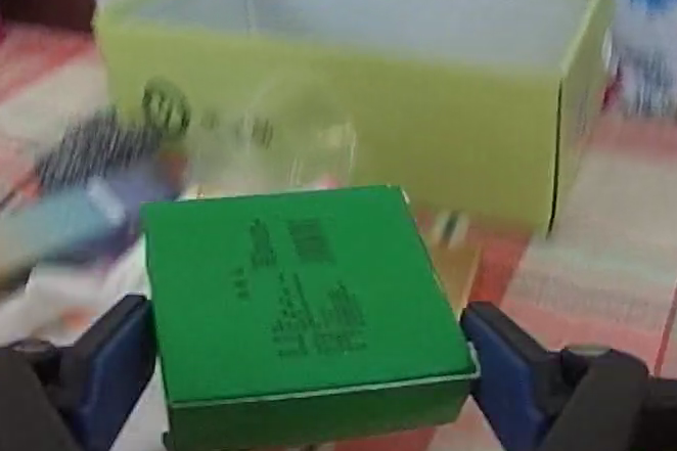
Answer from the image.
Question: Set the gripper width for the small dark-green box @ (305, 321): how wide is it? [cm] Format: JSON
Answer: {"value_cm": 5}

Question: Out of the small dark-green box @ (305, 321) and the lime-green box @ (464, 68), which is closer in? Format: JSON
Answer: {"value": "small dark-green box"}

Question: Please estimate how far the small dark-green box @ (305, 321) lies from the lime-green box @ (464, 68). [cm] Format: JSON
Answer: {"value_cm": 23}

